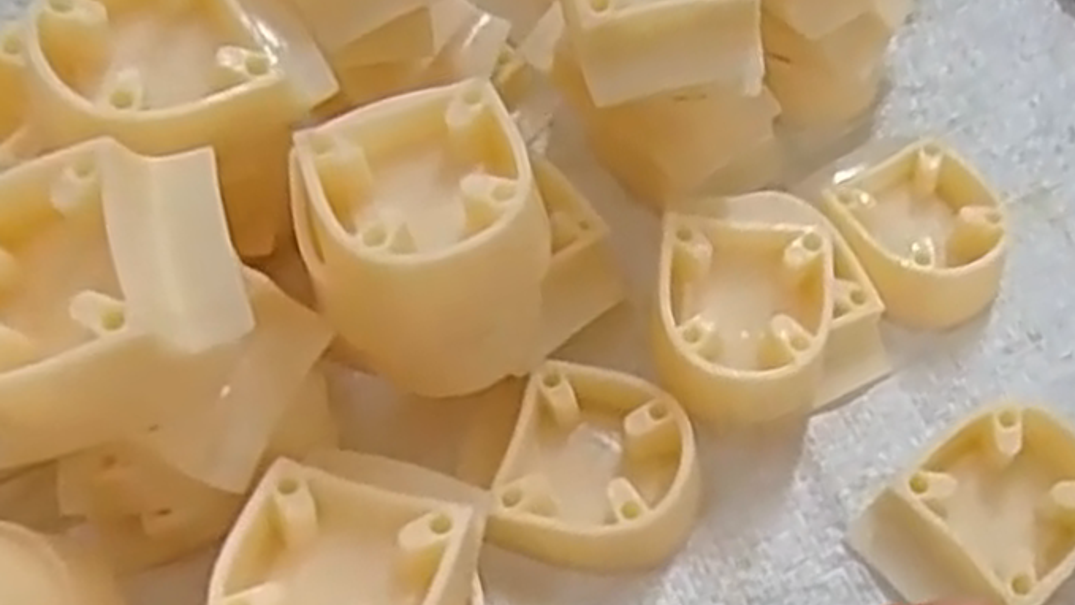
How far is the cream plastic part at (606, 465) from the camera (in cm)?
30.9
